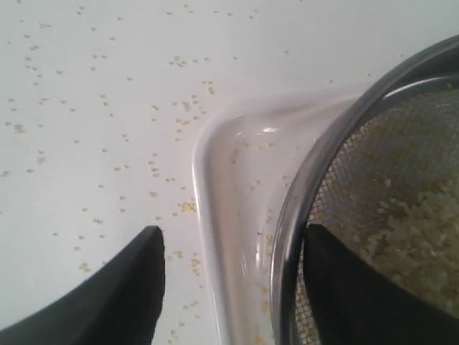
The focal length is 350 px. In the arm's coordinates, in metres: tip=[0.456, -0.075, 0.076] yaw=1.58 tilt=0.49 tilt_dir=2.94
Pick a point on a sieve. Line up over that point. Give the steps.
Sieve: pixel (396, 136)
Spot straight below the gripper: (219, 234)
Offset right in the picture: about 0.082 m
Offset up in the picture: about 0.048 m
Picture right, in the arm's axes = (cos(yaw), sin(yaw)) = (cos(1.58), sin(1.58)) = (-0.009, 1.000)
Picture up, in the arm's axes = (-sin(yaw), cos(yaw)) = (-1.000, -0.009)
Move = offset right * picture right + offset up * picture up = 0.082 * (-0.009, 1.000) + 0.048 * (-1.000, -0.009) = (-0.049, 0.082) m
Target = tip + move = (0.456, -0.075) + (-0.049, 0.082) = (0.407, 0.007) m
Length of the move = sqrt((-0.049)^2 + 0.082^2) = 0.096 m
Lined up before moving (within 0.02 m)? 0.096 >= 0.02, so no
